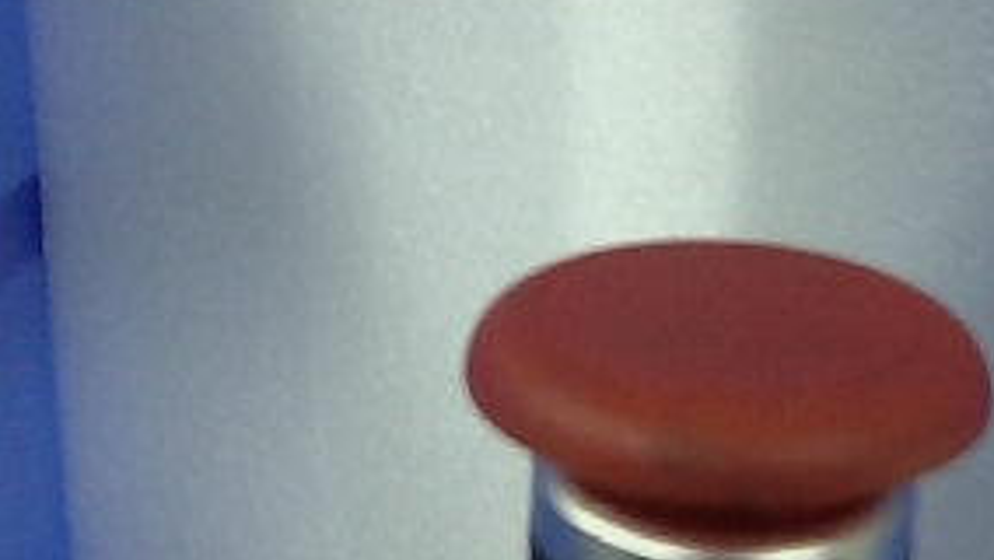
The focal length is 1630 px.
- Let's figure out how wide the red-capped button seen at column 722, row 393 is. Answer in millimetres. Digits only.
= 42
- I need the actual distance from the red-capped button seen at column 722, row 393 to the white foam seen at column 383, row 47, not the on-screen one. Answer in millimetres. Digits only.
= 109
- The white foam seen at column 383, row 47 is how far from the camera (millimetres)? Digits only.
= 222
